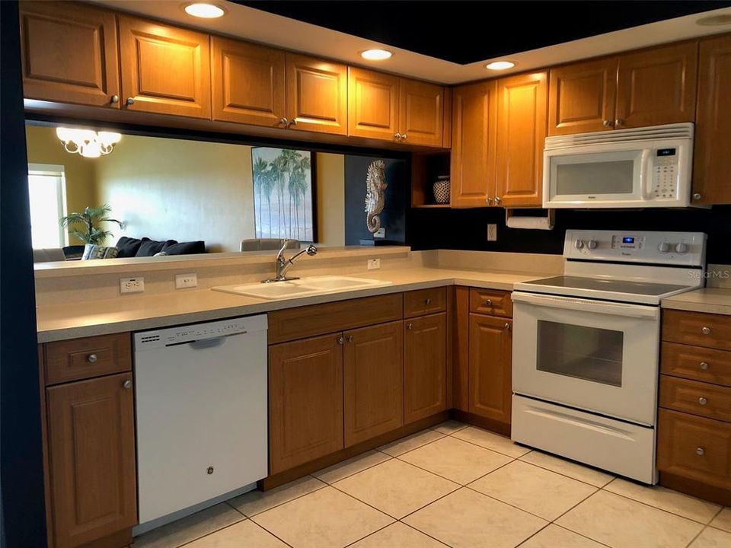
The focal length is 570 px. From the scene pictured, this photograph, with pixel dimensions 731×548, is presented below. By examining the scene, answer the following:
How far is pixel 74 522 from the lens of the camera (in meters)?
1.99

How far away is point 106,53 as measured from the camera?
2.25 metres

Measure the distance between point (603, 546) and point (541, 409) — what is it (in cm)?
90

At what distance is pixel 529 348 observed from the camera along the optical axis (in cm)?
305

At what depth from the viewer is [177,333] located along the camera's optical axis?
7.18 ft

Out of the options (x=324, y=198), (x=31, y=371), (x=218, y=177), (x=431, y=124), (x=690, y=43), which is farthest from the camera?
(x=218, y=177)

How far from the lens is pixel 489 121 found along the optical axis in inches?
139

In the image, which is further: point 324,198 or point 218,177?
point 218,177

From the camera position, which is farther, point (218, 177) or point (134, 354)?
point (218, 177)

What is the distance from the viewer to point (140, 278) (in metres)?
2.66

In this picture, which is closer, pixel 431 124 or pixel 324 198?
pixel 431 124

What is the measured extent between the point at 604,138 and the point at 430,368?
1.58 meters

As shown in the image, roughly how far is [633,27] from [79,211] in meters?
8.43

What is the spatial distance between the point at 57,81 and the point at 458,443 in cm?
261

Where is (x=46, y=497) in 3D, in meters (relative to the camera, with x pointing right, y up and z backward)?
(-1.08, -0.75, -1.91)

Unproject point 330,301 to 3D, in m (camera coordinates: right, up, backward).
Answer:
(-0.17, -0.13, -2.72)

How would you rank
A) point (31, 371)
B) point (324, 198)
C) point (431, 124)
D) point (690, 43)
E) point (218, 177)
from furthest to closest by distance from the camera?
1. point (218, 177)
2. point (324, 198)
3. point (431, 124)
4. point (690, 43)
5. point (31, 371)

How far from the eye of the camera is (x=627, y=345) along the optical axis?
266 cm

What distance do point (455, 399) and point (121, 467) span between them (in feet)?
6.59

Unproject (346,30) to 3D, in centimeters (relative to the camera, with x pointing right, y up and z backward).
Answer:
(-9, 116, -269)

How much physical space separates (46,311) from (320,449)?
53.9 inches

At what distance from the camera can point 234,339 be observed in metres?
2.38

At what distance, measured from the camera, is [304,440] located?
8.82 ft
